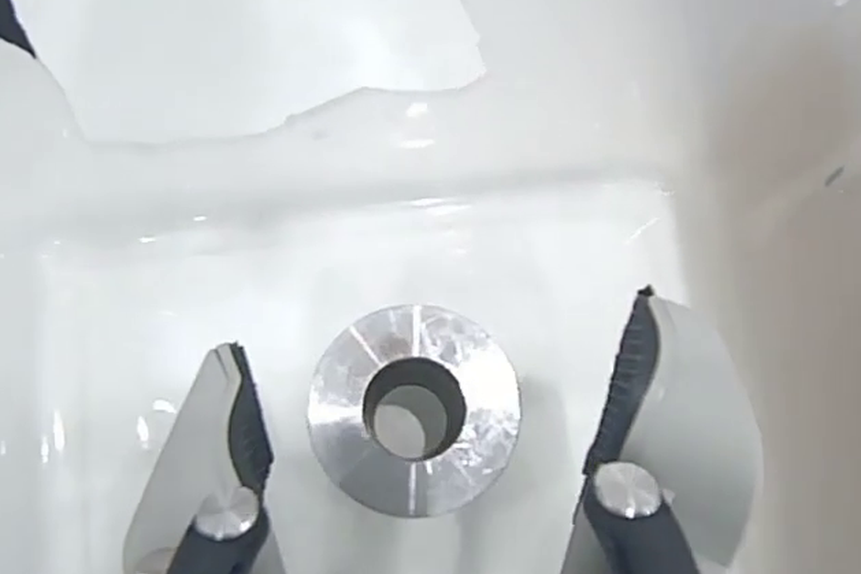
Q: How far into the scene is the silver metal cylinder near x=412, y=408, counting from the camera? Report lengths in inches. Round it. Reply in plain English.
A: Relative to the camera, the silver metal cylinder near x=412, y=408 sits at a depth of 5 inches.
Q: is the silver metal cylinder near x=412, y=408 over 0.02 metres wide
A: yes
